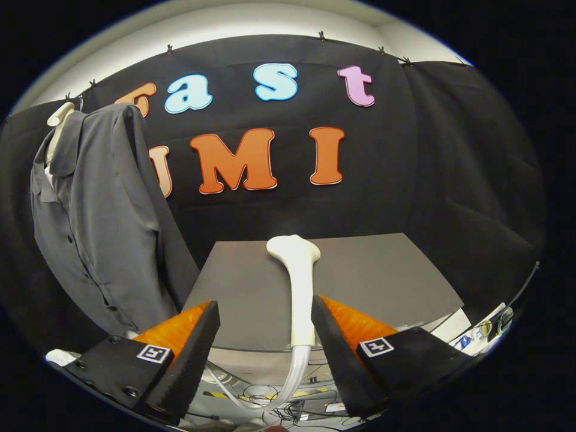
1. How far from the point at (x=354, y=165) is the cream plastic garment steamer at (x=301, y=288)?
Around 90.2 cm, point to point.
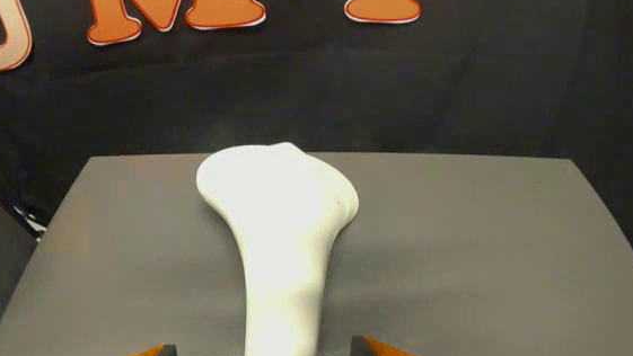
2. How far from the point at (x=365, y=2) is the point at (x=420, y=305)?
Around 74.7 cm, point to point.
